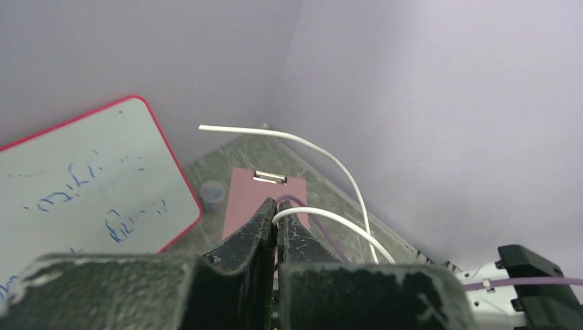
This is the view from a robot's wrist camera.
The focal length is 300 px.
> Along the viewing direction, how far away is the surface at <485, 203>?
approx. 0.699 m
> What's the camera depth reading for the surface at <290, 179>?
approx. 0.878 m
> If I drew a straight line from the surface at <375, 207> to the surface at <485, 203>, how long would it be?
approx. 0.298 m
> Estimate the true distance between the surface at <24, 96> and the surface at <290, 179>.
approx. 0.613 m
